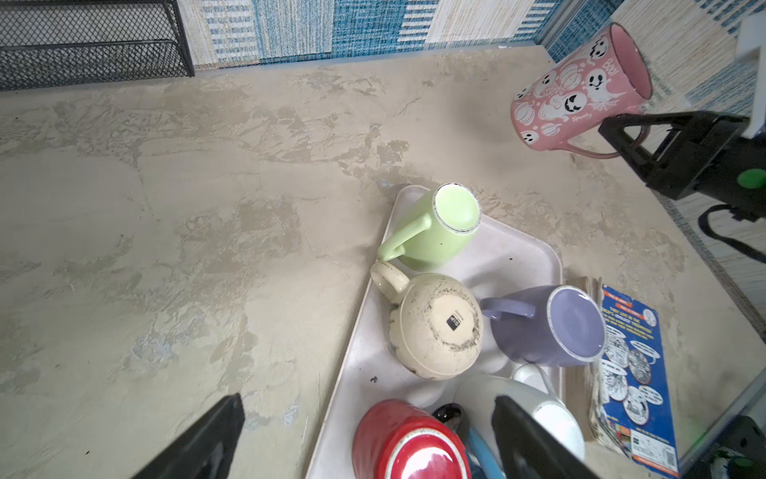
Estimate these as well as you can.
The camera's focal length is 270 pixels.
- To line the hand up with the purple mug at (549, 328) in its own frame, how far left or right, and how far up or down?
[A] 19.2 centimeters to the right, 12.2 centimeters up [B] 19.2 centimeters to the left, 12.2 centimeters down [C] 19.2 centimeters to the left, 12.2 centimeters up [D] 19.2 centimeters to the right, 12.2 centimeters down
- [D]
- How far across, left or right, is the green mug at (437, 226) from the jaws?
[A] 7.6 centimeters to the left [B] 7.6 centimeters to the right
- [B]
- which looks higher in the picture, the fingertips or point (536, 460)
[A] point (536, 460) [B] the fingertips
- [B]
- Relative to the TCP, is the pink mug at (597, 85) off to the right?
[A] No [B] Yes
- [B]
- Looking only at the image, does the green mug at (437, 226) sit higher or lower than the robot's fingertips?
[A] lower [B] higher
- [B]
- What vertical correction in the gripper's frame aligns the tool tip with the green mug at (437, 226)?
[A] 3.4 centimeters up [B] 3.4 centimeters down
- [B]
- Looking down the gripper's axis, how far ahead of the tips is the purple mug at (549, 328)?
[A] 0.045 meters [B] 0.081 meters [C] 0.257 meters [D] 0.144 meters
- [D]
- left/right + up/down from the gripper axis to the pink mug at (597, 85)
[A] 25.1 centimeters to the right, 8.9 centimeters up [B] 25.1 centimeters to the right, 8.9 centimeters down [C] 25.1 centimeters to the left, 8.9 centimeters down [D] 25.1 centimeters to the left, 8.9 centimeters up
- [A]
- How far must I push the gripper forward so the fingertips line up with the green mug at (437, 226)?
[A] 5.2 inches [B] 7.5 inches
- [B]
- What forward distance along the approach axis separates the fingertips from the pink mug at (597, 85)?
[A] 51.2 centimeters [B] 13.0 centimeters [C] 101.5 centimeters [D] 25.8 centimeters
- [D]
